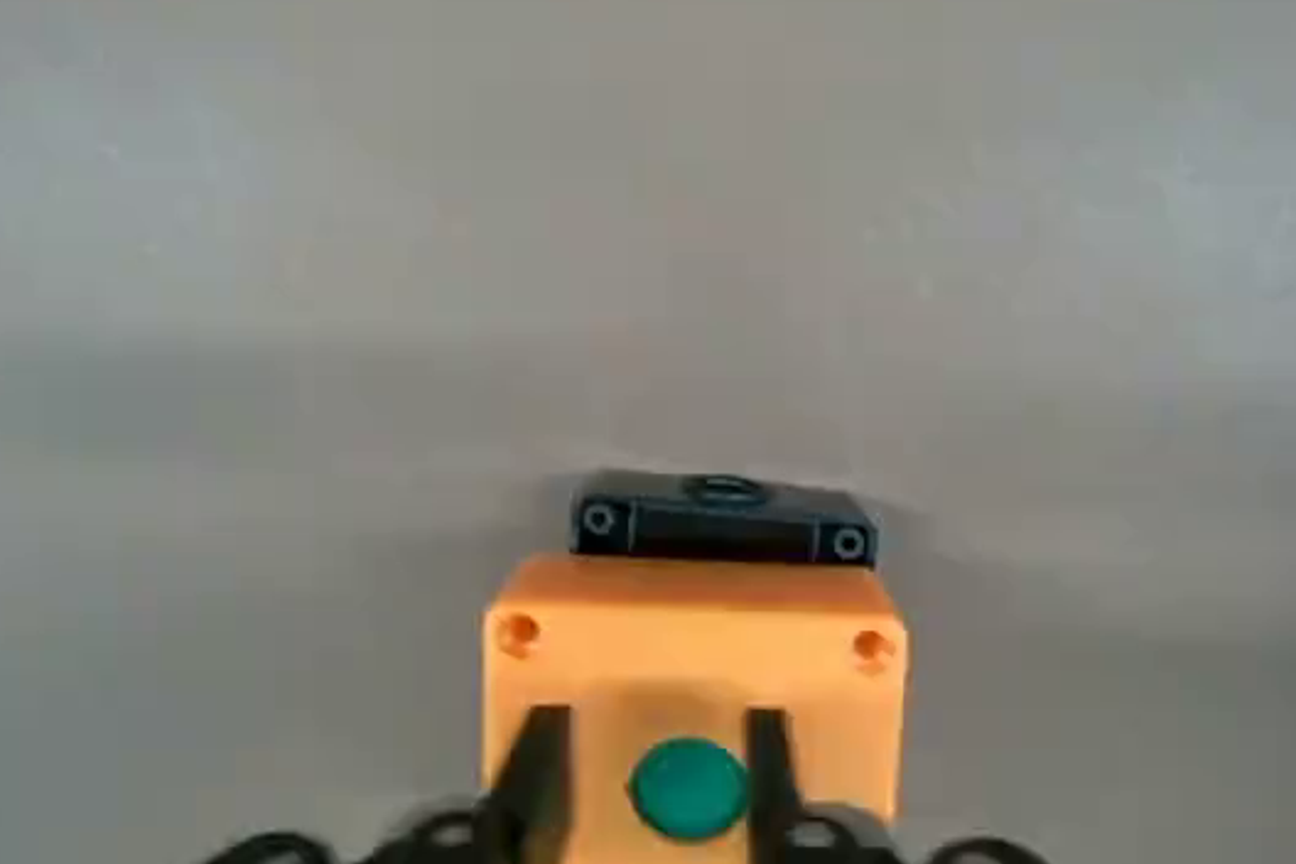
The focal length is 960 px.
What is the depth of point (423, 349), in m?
0.242
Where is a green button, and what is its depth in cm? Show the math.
Pixel: (688, 784)
Edges: (650, 751), (728, 829)
Apparent size = sqrt((728 - 650)^2 + (829 - 751)^2) = 110 px
Actual size: about 2.0 cm
Distance from the camera = focal length * actual size / apparent size = 960 * 2.0 / 110 = 17.5 cm
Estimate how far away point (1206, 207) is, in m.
0.233
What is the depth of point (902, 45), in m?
0.229
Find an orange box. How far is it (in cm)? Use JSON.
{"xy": [661, 649], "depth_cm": 17.1}
